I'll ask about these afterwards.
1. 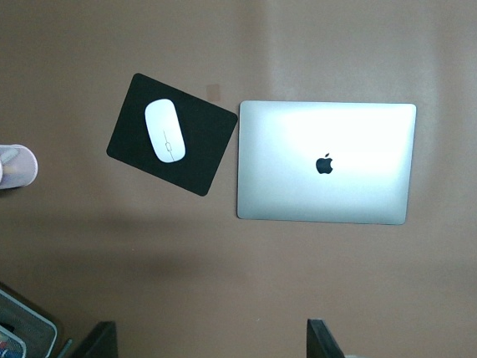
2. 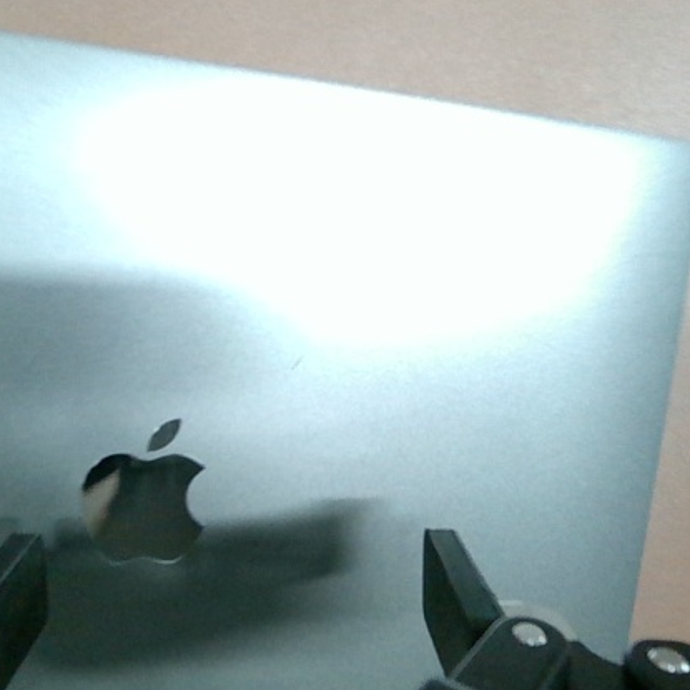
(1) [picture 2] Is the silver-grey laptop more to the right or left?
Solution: left
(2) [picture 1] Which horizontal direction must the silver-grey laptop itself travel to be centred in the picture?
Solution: left
